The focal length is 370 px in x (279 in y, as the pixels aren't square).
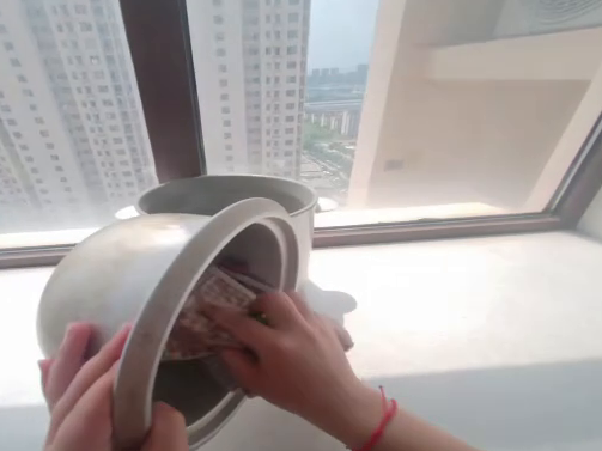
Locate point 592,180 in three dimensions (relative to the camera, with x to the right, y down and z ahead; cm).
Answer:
(49.6, -9.6, 76.9)

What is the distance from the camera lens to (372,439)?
0.240m

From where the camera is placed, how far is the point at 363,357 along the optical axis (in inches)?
17.15

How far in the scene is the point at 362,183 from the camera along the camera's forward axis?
168.0cm

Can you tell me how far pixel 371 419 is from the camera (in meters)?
0.243

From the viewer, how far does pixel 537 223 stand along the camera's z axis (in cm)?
83.2

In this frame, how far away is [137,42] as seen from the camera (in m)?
0.465

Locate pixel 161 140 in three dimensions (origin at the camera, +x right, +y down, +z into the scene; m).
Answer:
(-0.206, -0.164, 0.533)

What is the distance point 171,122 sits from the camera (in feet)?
1.715

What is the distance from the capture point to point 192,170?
57.0 cm

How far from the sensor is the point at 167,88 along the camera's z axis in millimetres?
499

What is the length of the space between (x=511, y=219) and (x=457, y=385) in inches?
21.12

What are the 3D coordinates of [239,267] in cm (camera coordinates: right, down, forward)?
(-6.2, 5.5, 36.3)
